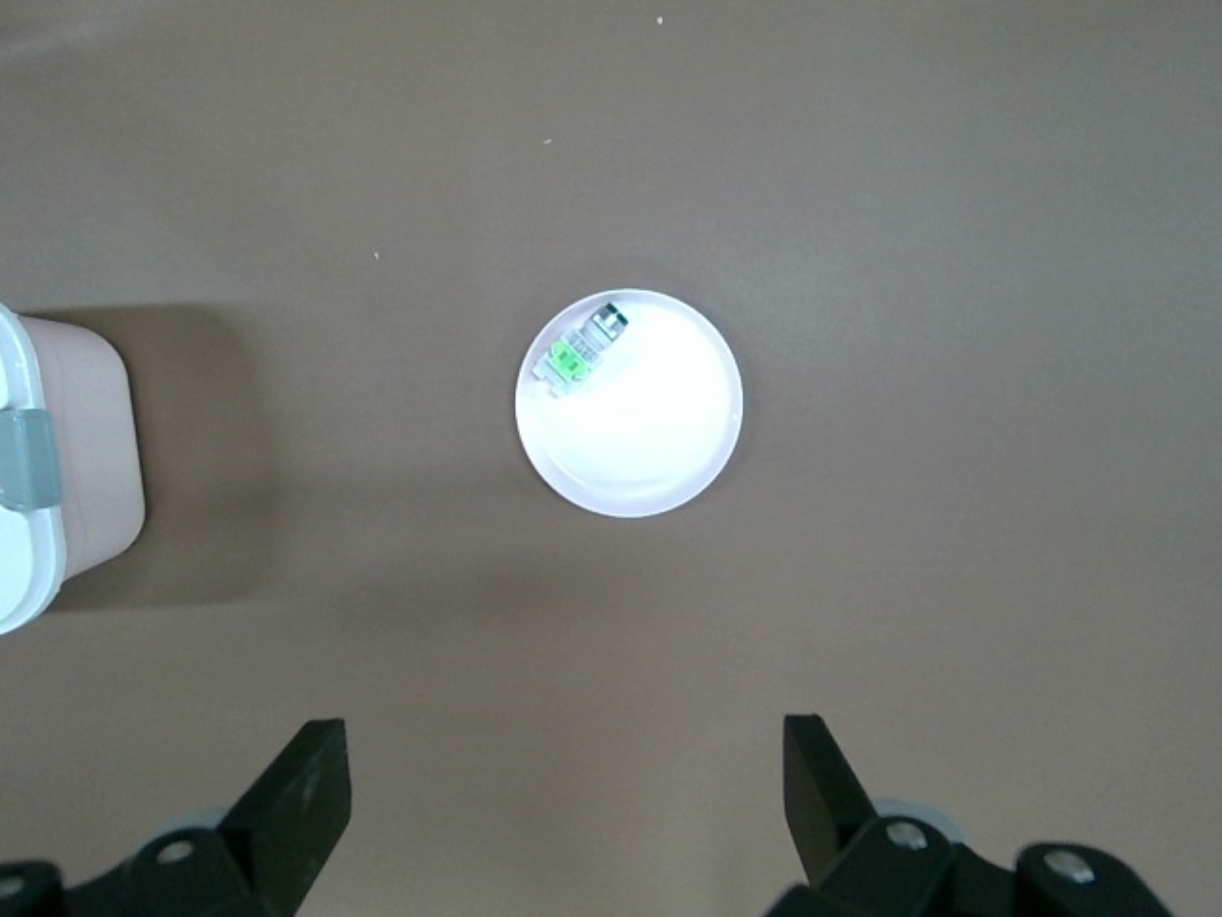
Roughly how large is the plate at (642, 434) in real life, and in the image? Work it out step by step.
Physical size ~ 18.5 cm
Opposite edges: (629, 289), (629, 516)
Size in pixels = 516 - 289 = 227 px
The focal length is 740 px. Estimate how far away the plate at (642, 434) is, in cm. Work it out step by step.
Distance from the camera = focal length * physical size / size in pixels = 740 * 18.5 / 227 = 60.3 cm
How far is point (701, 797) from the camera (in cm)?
65.5
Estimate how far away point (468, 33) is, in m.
0.58
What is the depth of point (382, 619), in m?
0.64
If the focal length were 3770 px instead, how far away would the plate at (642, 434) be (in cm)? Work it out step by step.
Distance from the camera = focal length * physical size / size in pixels = 3770 * 18.5 / 227 = 307.2 cm
